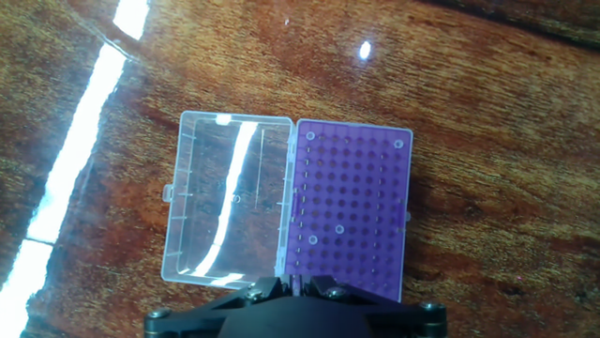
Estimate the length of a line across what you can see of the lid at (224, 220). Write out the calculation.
Physical size ≈ 13.5 cm
Edge pixels: (221, 286), (231, 113)
Size in the image = √((231 − 221)² + (286 − 113)²) = 173 px
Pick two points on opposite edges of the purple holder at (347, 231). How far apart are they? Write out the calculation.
Physical size ≈ 8.0 cm
Edge pixels: (292, 204), (406, 215)
Size in the image = √((406 − 292)² + (215 − 204)²) = 115 px
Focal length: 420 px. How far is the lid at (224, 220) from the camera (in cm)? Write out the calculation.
Distance from the camera = focal length × physical size / size in the image = 420 × 13.5 / 173 = 32.8 cm
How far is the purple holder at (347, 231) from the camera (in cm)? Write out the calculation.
Distance from the camera = focal length × physical size / size in the image = 420 × 8.0 / 115 = 29.2 cm
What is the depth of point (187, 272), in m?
0.33
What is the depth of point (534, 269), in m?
0.34
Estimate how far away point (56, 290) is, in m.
0.33
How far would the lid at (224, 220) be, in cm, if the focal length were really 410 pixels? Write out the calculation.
Distance from the camera = focal length × physical size / size in the image = 410 × 13.5 / 173 = 32.0 cm
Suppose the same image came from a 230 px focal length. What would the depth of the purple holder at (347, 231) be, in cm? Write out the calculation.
Distance from the camera = focal length × physical size / size in the image = 230 × 8.0 / 115 = 16.0 cm
